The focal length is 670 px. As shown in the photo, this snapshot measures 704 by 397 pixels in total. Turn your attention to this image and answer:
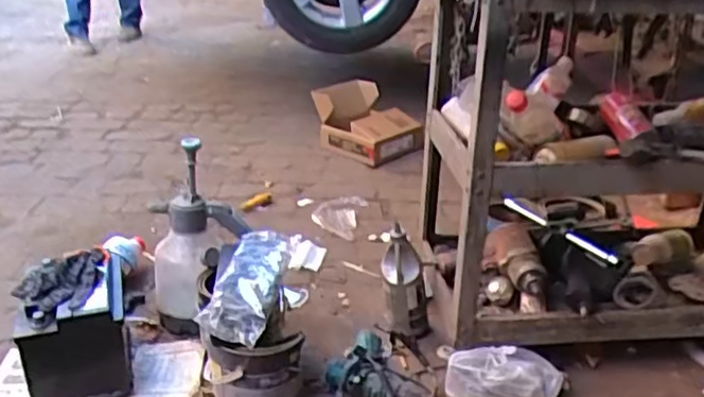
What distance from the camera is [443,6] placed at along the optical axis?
3.692 feet

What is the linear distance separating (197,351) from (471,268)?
51.7 centimetres

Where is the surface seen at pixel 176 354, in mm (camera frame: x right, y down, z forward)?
(-318, 282, 1216)

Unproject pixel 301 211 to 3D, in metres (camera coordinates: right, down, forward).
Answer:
(-0.127, 0.033, 1.687)

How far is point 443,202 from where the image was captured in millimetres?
1759

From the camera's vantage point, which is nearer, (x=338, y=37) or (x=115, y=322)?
(x=115, y=322)

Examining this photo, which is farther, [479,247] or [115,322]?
[479,247]

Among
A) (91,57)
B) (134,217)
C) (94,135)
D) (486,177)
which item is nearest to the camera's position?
(486,177)

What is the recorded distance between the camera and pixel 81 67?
231.3cm

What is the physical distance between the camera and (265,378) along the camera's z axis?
104.8 cm

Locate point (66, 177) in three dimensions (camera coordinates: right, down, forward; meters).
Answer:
(-0.745, -0.054, 1.747)

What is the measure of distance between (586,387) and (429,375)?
28.3 centimetres

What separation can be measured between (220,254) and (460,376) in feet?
1.531

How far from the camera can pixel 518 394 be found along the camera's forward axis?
1.106m

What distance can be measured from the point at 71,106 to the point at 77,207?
1.955 ft

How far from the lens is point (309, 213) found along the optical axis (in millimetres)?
1670

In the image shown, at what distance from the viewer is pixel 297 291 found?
1384mm

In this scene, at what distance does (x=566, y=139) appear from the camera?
1112 millimetres

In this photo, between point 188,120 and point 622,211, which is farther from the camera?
point 188,120

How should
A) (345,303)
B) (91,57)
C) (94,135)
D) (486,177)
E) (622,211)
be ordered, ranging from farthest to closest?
(91,57)
(94,135)
(622,211)
(345,303)
(486,177)

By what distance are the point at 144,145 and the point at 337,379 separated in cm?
105.1

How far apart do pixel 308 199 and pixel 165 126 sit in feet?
1.844

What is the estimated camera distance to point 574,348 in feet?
4.041
